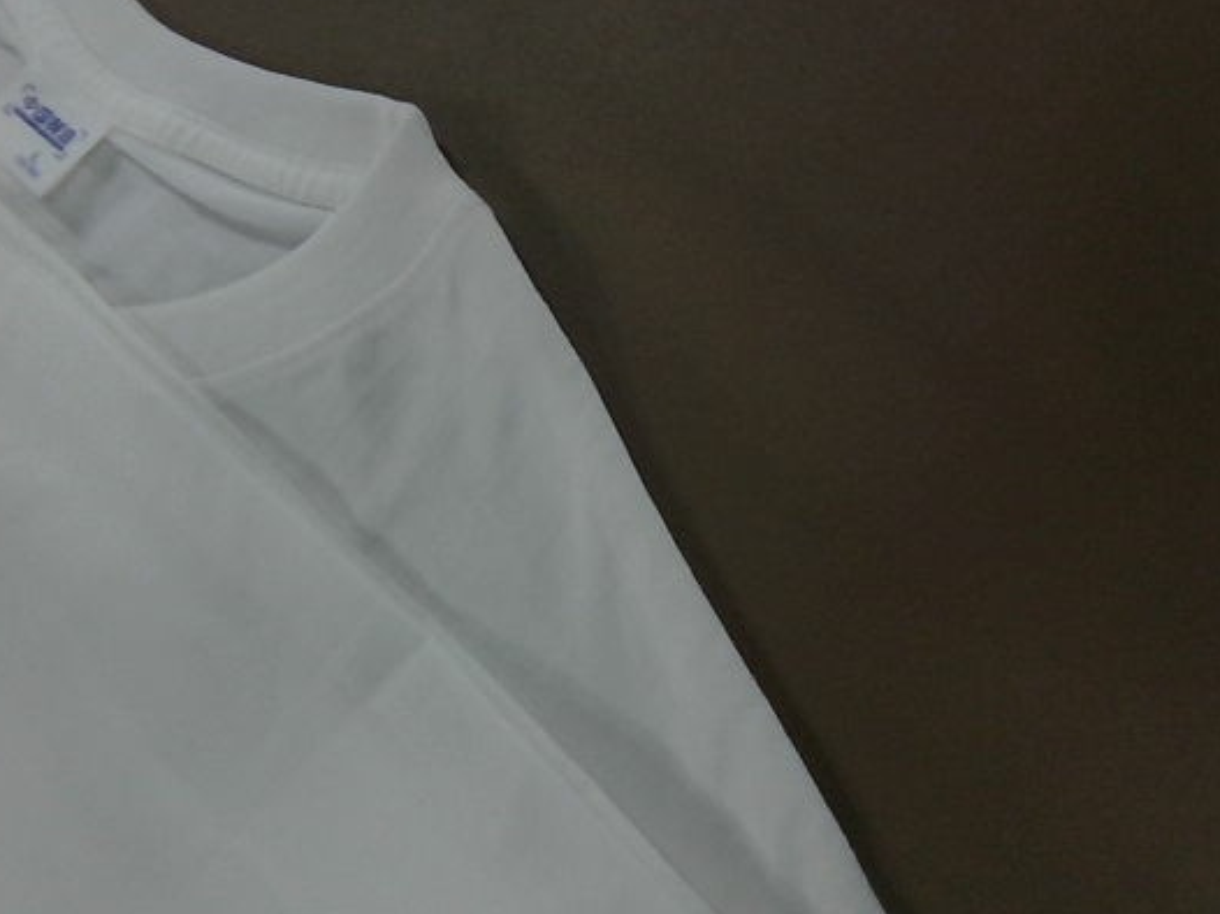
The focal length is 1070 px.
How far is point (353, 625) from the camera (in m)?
0.236
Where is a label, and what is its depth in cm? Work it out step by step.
Position in the image: (38, 128)
Edge pixels: (1, 171), (73, 89)
Size in the image = √((73 − 1)² + (171 − 89)²) = 109 px
True size ≈ 2.7 cm
Depth = focal length × true size / size in the image = 1070 × 2.7 / 109 = 26.5 cm
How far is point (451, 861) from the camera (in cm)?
22.7
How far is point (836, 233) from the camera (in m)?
0.222
